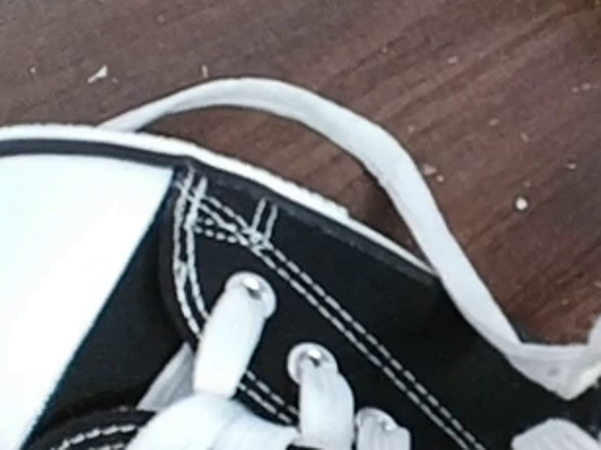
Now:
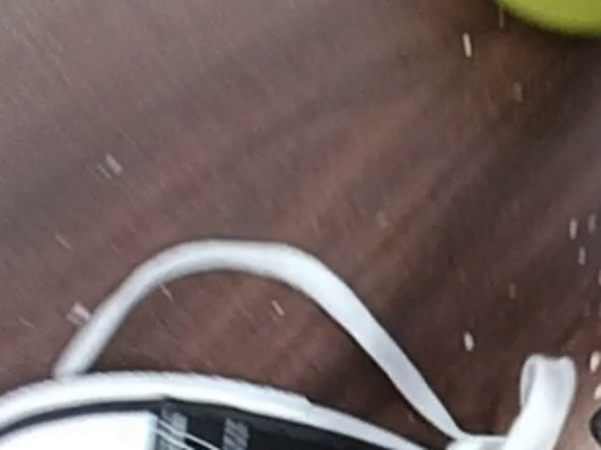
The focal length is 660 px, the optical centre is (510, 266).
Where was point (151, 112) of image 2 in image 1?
out of view
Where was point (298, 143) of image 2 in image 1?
out of view
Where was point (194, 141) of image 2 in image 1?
out of view
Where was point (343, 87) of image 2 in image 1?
out of view
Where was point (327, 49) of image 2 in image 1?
out of view
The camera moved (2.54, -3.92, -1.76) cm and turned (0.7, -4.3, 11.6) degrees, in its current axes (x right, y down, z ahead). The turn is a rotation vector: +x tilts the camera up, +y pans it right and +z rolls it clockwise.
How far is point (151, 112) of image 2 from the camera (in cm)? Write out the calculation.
Same point in image 1: out of view, so can't triangulate
Estimated depth ≈ 18.7 cm
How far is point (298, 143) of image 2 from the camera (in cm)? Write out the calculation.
Same point in image 1: out of view, so can't triangulate
Estimated depth ≈ 20.0 cm
